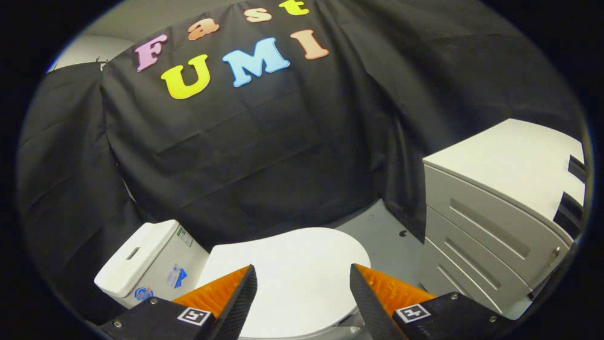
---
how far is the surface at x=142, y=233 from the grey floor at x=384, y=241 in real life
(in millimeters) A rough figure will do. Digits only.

1073

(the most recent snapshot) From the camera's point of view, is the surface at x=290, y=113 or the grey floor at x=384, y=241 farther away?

surface at x=290, y=113

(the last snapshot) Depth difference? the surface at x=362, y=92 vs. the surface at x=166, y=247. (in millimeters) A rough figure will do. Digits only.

711

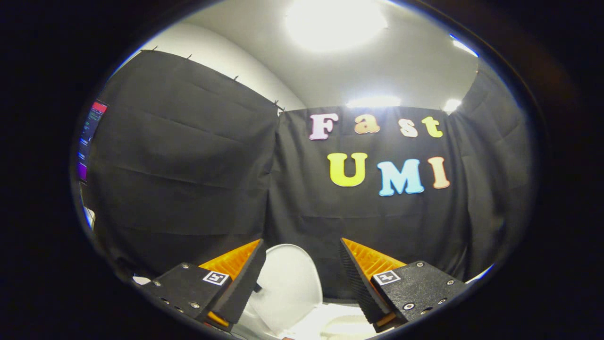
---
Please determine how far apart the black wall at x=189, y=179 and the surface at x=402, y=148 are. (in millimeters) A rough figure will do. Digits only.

1637

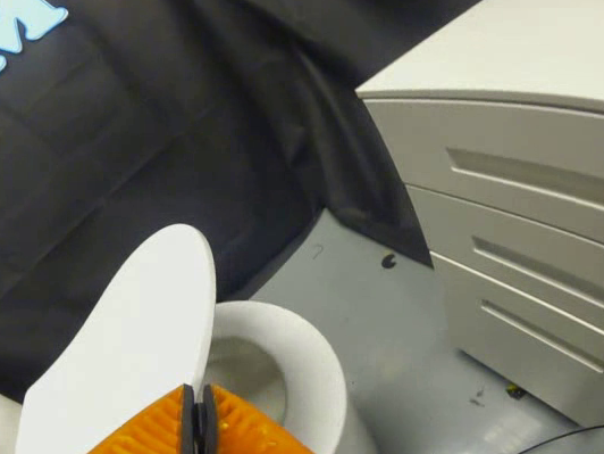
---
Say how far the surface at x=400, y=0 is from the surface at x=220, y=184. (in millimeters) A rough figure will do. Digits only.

824

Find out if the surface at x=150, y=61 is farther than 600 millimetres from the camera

yes

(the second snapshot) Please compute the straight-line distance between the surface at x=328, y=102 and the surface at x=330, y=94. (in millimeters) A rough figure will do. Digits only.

301

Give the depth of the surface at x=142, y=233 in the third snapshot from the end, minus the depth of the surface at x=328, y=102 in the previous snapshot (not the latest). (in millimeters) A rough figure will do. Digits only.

-2752

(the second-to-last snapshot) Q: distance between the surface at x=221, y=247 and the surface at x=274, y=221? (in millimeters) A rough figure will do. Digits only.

493

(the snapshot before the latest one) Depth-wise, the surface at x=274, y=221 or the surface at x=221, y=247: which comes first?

surface at x=221, y=247

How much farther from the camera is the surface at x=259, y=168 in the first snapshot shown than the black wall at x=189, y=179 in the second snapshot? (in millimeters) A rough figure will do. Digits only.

397

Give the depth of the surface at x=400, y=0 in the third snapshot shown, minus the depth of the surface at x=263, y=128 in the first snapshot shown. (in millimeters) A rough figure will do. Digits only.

-397

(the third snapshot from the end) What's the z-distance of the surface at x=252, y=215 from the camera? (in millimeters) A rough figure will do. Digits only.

1170

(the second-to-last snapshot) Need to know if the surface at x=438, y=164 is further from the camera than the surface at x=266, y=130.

no

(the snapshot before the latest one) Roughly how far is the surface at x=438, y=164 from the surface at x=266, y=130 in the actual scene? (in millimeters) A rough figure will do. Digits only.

1652

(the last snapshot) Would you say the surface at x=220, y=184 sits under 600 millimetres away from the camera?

no

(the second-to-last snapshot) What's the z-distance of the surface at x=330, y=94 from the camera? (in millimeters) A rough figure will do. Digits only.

2908

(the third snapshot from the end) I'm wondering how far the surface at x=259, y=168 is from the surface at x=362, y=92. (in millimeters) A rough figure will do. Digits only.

816

